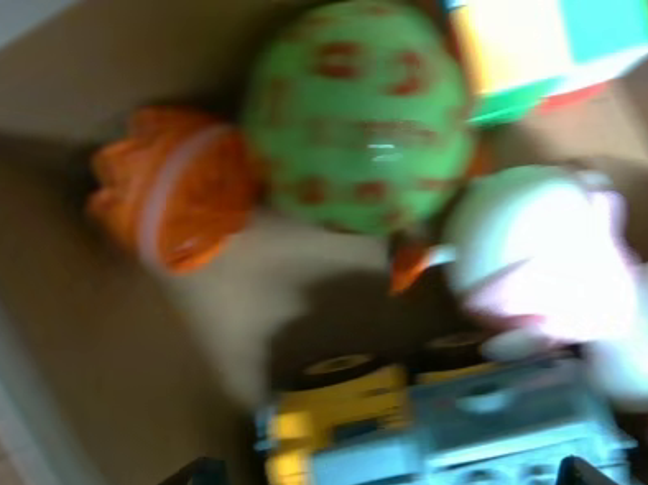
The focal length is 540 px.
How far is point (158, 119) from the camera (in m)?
0.156
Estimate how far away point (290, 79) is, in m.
0.138
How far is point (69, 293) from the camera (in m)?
0.137
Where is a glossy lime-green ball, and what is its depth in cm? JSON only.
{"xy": [356, 112], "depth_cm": 13.6}
